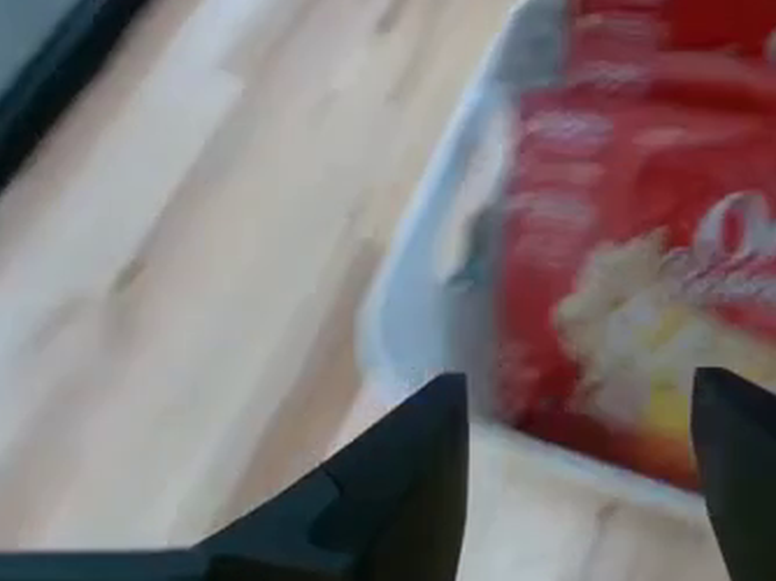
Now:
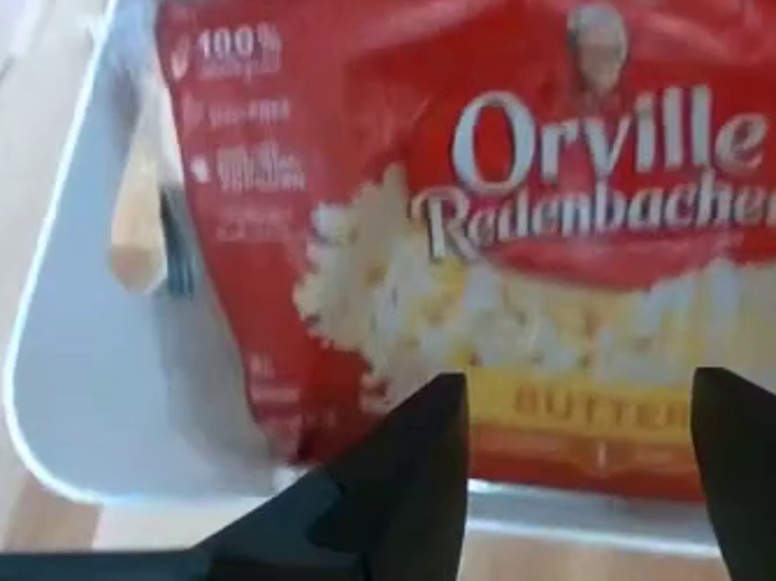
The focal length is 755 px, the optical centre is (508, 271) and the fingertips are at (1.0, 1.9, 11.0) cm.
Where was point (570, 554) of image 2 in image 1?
[699, 560]
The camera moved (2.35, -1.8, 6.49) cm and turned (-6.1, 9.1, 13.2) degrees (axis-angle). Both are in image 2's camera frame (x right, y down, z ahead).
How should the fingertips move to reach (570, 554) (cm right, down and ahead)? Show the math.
Match in image 1: (699, 560)
Lens distortion: small
Corrected for the turn = (699, 560) rotated by (6.1, -9.1, -13.2) degrees = (620, 430)
Shift in y = 430 - 554 = -124 px
Pixels from centre = 430 - 271 = 159 px
Depth = (focal length · move down - pixels from centre · move ahead) / shift = (755 · (-1.8) - 159 · 6.49) / (-124) = (-1359 - 1031.91) / (-124) = -2390.91 / (-124) = 19.3 cm
Right of the camera = (x - centre x) · depth / focal length = (570 - 508) · 19.3 / 755 = 1.6 cm
Down from the camera = (y - centre y) · depth / focal length = (554 - 271) · 19.3 / 755 = 7.2 cm
Offset = (right, down, depth) - fingertips = (1.6, 7.2, 19.3) - (1.0, 1.9, 11.0) = (0.6, 5.3, 8.3) cm
Would closing now pinch that exact spot? no
